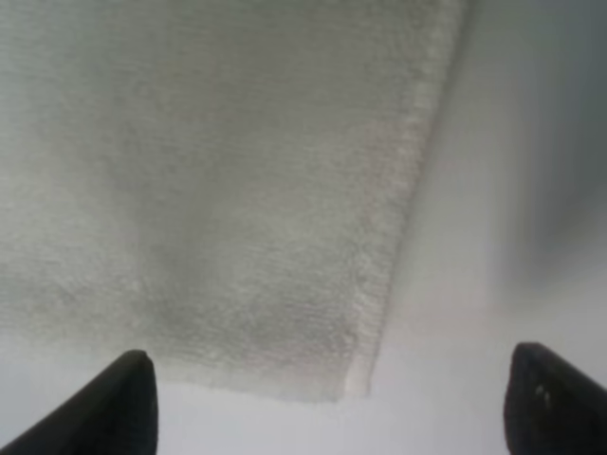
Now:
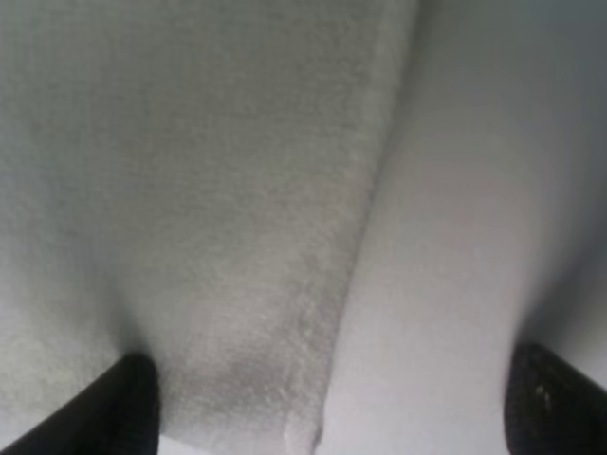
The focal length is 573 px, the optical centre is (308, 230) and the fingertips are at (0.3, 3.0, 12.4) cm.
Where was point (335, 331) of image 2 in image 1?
[391, 280]
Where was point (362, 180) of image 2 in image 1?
[413, 154]
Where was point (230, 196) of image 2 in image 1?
[302, 166]
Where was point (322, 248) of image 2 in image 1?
[377, 213]
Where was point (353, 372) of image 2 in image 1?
[408, 316]
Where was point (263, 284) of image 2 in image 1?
[323, 243]
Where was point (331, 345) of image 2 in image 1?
[389, 292]
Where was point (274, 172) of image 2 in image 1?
[339, 148]
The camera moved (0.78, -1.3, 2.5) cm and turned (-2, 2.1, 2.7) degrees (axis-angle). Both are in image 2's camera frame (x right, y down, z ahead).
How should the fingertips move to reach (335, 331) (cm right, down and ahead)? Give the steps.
Match in image 1: (391, 280)
Lens distortion: small
With the camera's turn undone = (391, 280) rotated by (2, -2.1, -2.7) degrees = (371, 256)
Disparity in y = 256 - 331 = -75 px
Pixels from centre = 256 - 230 = 26 px
Depth = (focal length · move down - pixels from centre · move ahead) / disparity = (573 · (-1.3) - 26 · 2.5) / (-75) = (-744.9 - 65) / (-75) = -809.9 / (-75) = 10.8 cm
Right of the camera = (x - centre x) · depth / focal length = (335 - 308) · 10.8 / 573 = 0.5 cm
Down from the camera = (y - centre y) · depth / focal length = (331 - 230) · 10.8 / 573 = 1.9 cm
From the fingertips = (right, down, depth) - fingertips = (0.5, 1.9, 10.8) - (0.3, 3.0, 12.4) = (0.2, -1.1, -1.6) cm
Between the fingers? maybe
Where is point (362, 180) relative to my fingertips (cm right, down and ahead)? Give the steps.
Match in image 1: (413, 154)
Lens distortion: small
With the camera's turn undone = (413, 154) rotated by (2, -2.1, -2.7) degrees = (388, 130)
Disparity in y = 130 - 180 = -50 px
Pixels from centre = 130 - 230 = -100 px
Depth = (focal length · move down - pixels from centre · move ahead) / disparity = (573 · (-1.3) - (-100) · 2.5) / (-50) = (-744.9 - (-250)) / (-50) = -494.9 / (-50) = 9.9 cm
Right of the camera = (x - centre x) · depth / focal length = (362 - 308) · 9.9 / 573 = 0.9 cm
Down from the camera = (y - centre y) · depth / focal length = (180 - 230) · 9.9 / 573 = -0.9 cm
From the fingertips = (right, down, depth) - fingertips = (0.9, -0.9, 9.9) - (0.3, 3.0, 12.4) = (0.6, -3.9, -2.5) cm
Between the fingers? no
